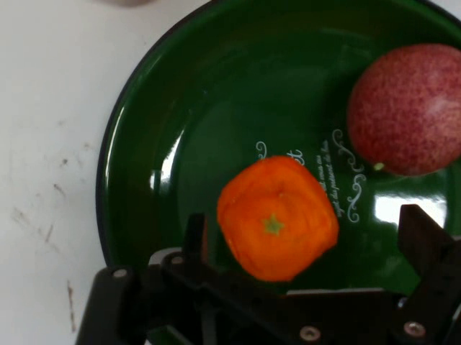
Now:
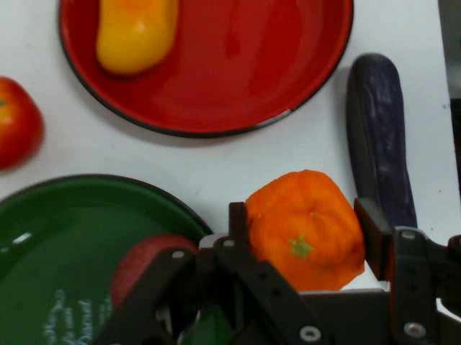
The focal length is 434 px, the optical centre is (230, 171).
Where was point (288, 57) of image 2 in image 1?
out of view
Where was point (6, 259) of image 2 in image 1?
[182, 112]
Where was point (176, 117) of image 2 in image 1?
out of view
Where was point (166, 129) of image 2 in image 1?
out of view
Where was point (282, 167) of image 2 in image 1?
out of view
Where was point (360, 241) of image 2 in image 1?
moved
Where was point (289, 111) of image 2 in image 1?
out of view
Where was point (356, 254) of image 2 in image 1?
moved
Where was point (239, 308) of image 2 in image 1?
on the gripper
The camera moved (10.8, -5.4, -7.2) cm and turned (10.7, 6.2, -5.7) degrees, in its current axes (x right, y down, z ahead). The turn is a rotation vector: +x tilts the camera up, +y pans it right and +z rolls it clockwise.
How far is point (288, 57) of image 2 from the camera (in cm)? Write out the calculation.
In image 1: out of view, so can't triangulate
Depth: about 36.9 cm
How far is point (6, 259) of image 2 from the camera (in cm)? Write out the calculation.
In image 1: (182, 112)
Lens distortion: small
Without the rotation = (182, 112) rotated by (-10.7, -6.2, 5.7) degrees = (136, 186)
Disparity in x = 136 - 6 = 130 px
Pixels from centre = 136 - 230 = -94 px
Depth = (focal length * move right - pixels from centre * move ahead) / disparity = (434 * 10.8 - (-94) * (-7.2)) / 130 = (4687.2 - 676.8) / 130 = 4010.4 / 130 = 30.8 cm
